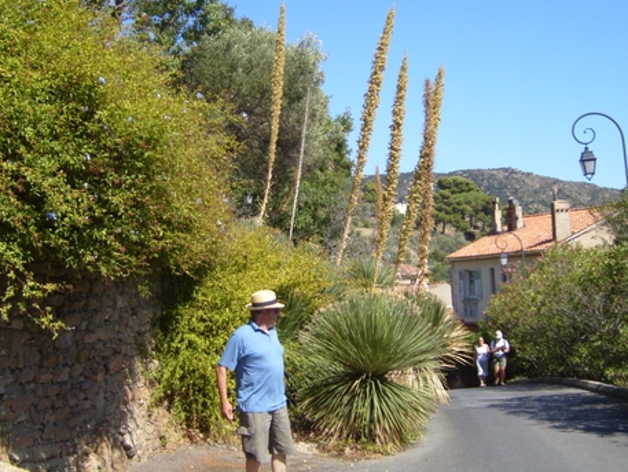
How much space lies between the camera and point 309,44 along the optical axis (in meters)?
20.8

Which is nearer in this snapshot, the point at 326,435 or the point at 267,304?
the point at 267,304

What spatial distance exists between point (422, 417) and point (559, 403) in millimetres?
4802

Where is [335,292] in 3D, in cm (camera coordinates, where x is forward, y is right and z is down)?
(1186, 32, 83)

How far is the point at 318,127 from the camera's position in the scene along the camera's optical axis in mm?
20794

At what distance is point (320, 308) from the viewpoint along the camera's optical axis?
10644 mm

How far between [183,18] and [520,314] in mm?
12131

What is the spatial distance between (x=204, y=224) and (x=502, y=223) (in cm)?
4641

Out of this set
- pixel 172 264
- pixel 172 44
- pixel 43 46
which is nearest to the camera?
pixel 43 46

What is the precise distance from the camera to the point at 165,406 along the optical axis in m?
8.45

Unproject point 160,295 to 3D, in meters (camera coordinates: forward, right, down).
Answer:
(8.50, -1.62, 0.62)

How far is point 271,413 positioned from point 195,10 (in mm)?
14349

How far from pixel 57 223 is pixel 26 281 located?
46 centimetres

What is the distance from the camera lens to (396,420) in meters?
9.11

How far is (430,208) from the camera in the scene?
13832mm

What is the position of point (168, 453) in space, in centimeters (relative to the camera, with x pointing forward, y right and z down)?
(815, -148, 220)

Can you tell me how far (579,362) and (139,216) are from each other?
1617 centimetres

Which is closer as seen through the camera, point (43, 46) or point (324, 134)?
point (43, 46)

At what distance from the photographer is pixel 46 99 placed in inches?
224

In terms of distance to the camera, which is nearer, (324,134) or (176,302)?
(176,302)

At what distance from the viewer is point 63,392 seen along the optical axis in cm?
634

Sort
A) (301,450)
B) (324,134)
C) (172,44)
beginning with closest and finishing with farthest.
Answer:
(301,450) < (172,44) < (324,134)

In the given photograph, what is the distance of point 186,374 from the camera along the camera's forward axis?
8.41 m
